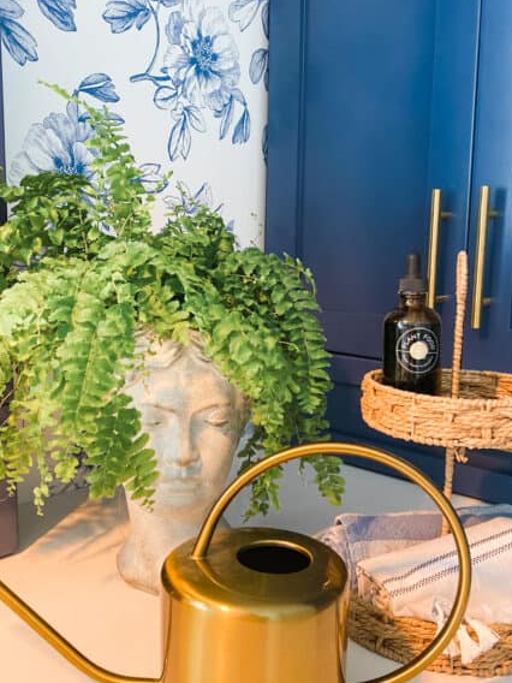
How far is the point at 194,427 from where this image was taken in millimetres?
817

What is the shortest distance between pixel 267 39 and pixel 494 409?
1.08 meters

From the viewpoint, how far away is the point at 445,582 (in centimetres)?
74

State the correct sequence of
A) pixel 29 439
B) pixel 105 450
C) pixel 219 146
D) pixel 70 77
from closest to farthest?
pixel 105 450 < pixel 29 439 < pixel 70 77 < pixel 219 146

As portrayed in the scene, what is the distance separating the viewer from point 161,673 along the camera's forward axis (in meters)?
0.59

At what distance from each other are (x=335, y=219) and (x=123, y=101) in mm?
453

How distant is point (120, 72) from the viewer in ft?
4.27

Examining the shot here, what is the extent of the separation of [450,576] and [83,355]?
421 millimetres

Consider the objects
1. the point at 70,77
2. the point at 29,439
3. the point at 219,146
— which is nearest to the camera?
the point at 29,439

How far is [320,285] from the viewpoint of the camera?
148 centimetres

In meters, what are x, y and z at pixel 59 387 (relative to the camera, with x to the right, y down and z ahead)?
(-0.18, 0.04, 0.70)

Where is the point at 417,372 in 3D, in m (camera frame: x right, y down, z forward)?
(0.19, 0.04, 0.88)

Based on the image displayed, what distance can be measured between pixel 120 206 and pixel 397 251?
0.67 meters

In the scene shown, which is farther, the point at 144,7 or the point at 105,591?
the point at 144,7

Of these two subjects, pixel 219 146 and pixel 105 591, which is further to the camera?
pixel 219 146

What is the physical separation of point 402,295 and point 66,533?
0.57 metres

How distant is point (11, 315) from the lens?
731 millimetres

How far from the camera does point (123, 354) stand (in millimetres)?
709

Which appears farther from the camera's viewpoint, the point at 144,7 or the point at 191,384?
the point at 144,7

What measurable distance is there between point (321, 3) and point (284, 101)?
19 centimetres

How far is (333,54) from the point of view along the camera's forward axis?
1.44 m

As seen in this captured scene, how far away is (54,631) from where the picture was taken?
1.92ft

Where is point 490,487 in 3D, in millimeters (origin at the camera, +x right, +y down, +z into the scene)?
(398, 248, 1258)
